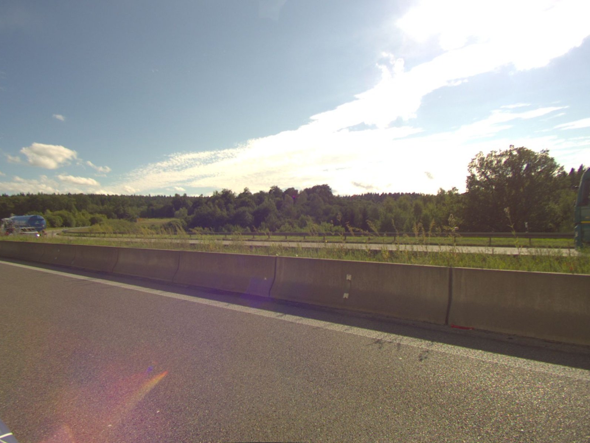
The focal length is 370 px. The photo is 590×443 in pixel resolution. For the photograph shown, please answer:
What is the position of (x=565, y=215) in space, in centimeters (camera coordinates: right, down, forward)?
(4361, -89, 6321)

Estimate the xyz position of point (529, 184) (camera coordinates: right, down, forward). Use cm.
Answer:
(3778, -577, 6273)

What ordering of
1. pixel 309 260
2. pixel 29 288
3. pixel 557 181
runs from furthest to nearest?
pixel 557 181
pixel 29 288
pixel 309 260

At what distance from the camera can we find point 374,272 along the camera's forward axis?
6.52 metres

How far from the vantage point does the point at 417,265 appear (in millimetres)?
6683

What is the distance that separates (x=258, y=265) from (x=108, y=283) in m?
4.63

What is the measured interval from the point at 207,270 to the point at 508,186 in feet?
185

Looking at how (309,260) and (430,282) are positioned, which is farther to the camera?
(309,260)

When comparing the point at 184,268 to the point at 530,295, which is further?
the point at 184,268

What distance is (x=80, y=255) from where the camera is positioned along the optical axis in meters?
13.7

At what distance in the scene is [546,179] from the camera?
56.0 m

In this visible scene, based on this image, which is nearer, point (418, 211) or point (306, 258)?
point (306, 258)

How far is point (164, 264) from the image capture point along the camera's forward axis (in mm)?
10247

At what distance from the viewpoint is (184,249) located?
1131 centimetres

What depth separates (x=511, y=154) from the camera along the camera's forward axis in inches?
2281

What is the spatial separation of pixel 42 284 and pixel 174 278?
146 inches

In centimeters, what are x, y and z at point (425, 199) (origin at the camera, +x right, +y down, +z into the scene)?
(2744, -451, 8017)

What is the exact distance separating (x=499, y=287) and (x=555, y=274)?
0.65 metres

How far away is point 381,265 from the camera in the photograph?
21.2ft

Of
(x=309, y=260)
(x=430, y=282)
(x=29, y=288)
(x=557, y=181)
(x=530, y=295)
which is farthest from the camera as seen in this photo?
(x=557, y=181)

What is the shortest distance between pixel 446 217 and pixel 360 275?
205 feet

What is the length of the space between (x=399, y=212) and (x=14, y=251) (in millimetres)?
67338

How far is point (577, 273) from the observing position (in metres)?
5.39
